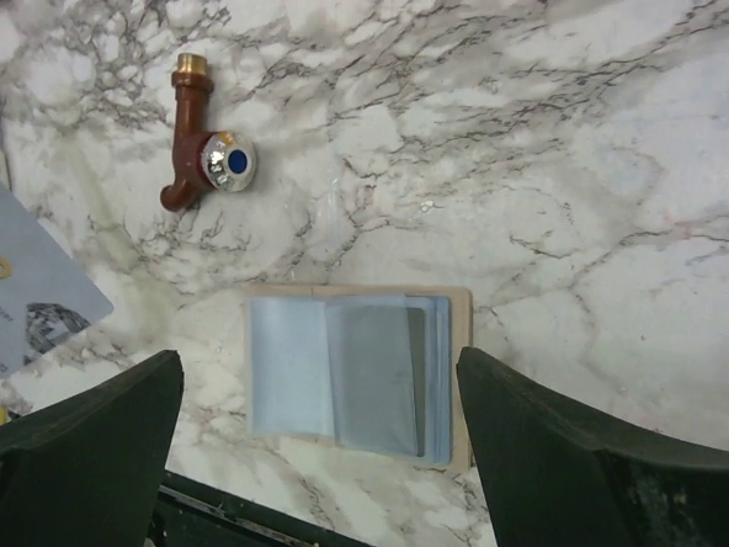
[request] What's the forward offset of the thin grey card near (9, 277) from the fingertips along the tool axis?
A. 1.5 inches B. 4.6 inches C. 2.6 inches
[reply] A
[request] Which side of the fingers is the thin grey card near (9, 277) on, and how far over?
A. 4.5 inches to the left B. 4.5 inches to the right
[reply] A
